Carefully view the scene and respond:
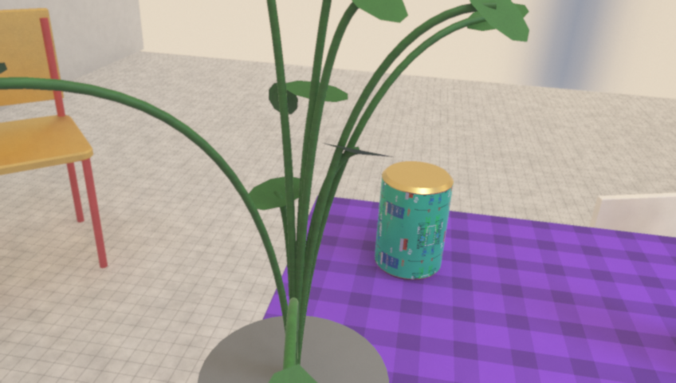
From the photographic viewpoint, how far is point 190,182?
2.72m

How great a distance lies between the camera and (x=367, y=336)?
1.720ft

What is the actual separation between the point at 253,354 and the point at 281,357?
0.02m

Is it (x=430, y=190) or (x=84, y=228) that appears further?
(x=84, y=228)

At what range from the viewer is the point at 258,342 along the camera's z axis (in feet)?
1.19

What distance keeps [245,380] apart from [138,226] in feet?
7.04

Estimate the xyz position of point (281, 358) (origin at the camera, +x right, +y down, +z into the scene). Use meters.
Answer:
(-0.035, 0.104, 0.351)

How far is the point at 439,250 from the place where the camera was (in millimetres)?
601

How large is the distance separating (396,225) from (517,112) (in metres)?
3.58

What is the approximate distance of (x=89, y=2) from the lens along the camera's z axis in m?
4.18

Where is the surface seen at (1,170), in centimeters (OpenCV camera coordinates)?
(-103.1, -6.5, 173.5)

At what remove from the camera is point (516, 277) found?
0.62m

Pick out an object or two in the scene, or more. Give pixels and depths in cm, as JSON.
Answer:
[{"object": "can", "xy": [412, 219], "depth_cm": 56.8}]

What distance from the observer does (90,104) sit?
3.65 metres

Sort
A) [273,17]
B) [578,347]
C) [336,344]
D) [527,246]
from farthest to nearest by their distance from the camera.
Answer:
[527,246], [578,347], [336,344], [273,17]

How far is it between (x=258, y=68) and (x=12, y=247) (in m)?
2.81

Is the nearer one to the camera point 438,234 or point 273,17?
point 273,17

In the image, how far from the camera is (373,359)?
1.163 ft
